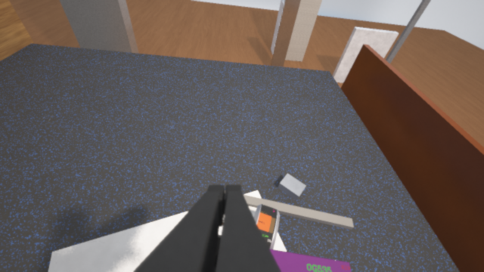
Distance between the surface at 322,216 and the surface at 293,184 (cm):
7.7
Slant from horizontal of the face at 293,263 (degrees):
0
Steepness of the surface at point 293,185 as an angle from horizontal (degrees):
0
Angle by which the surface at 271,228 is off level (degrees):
7
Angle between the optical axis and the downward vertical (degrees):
45
